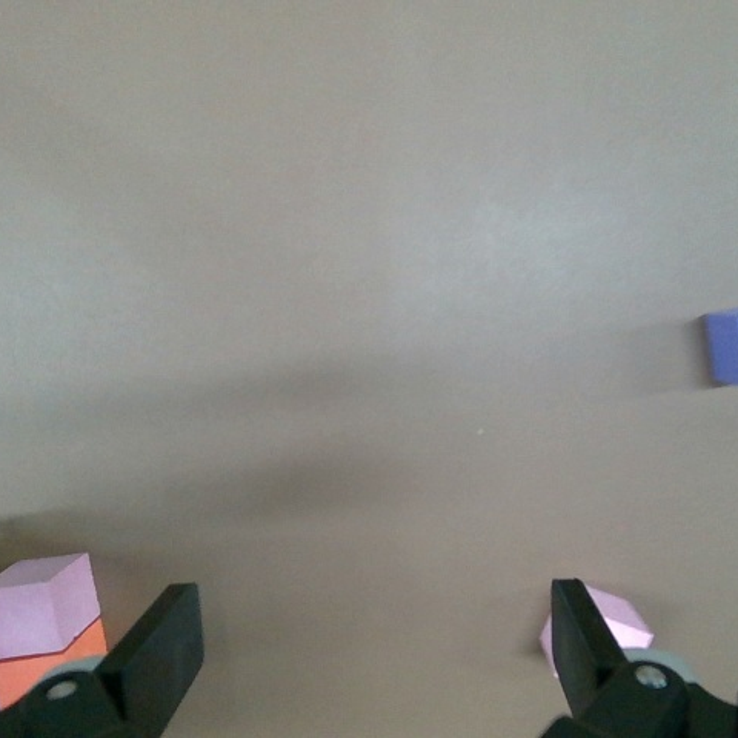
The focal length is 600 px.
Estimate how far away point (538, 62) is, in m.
0.486
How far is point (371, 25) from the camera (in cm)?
48.3
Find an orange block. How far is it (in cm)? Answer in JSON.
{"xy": [16, 675], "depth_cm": 48.1}
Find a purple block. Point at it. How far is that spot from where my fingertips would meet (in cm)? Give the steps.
Where the fingertips would meet: pixel (377, 588), depth ≈ 16.4 cm
Purple block: pixel (39, 603), depth ≈ 47.3 cm
Forward = object depth − fingertip depth = 47.3 − 16.4 = 30.9 cm
Right of the fingertips ≈ -29.3 cm
Down from the fingertips ≈ 12.7 cm
Total distance = √(forward² + right² + down²) = √(30.9² + (-29.3)² + 12.7²) = 44.4 cm
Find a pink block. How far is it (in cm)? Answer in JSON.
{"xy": [623, 621], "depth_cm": 48.1}
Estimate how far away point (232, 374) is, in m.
0.513
